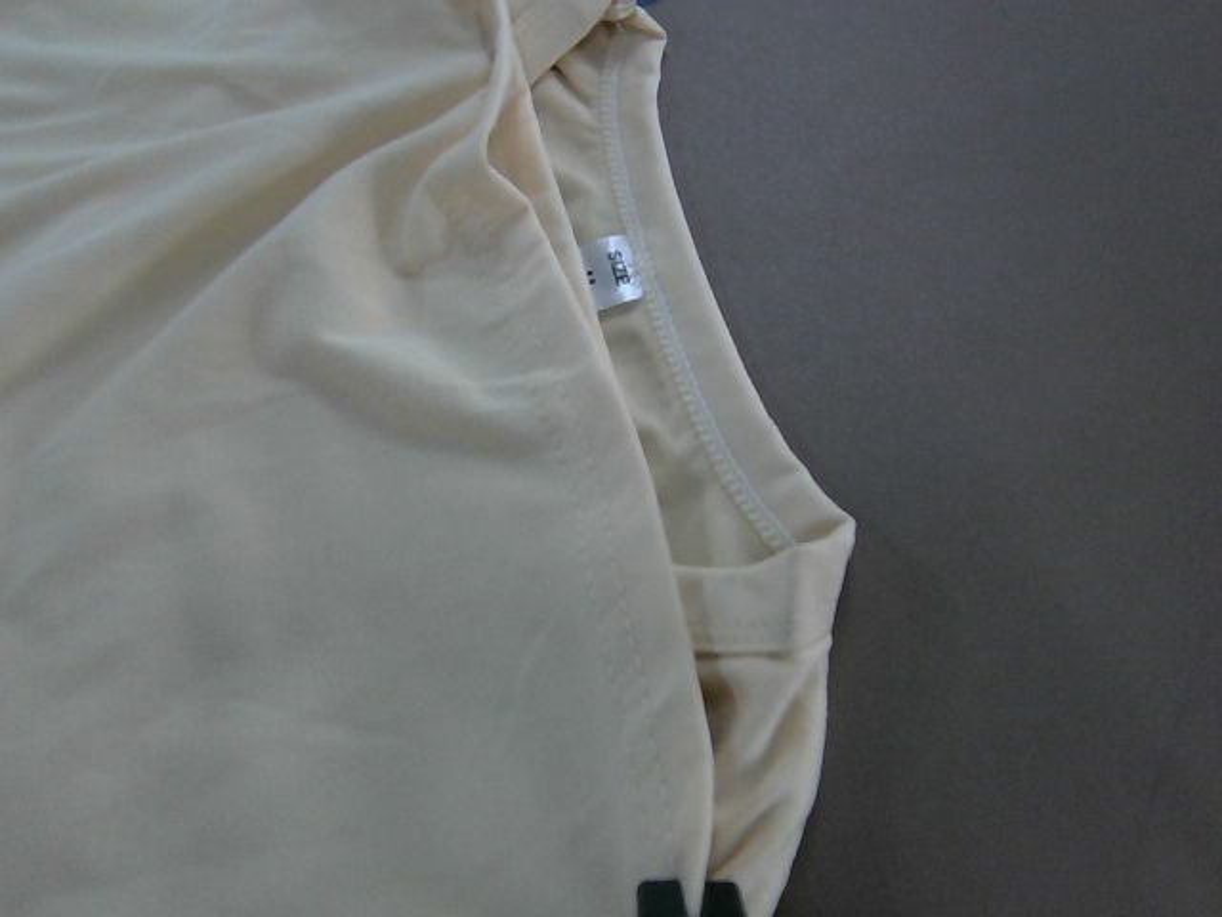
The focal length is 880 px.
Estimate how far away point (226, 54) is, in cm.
25.0
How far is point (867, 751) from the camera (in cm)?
16.8
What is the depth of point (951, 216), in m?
0.212
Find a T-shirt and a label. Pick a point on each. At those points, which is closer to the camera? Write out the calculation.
T-shirt: at (422, 553), depth ≈ 19.3 cm
Label: at (608, 256), depth ≈ 22.1 cm
Comparison: 19.3 < 22.1
Closer: T-shirt
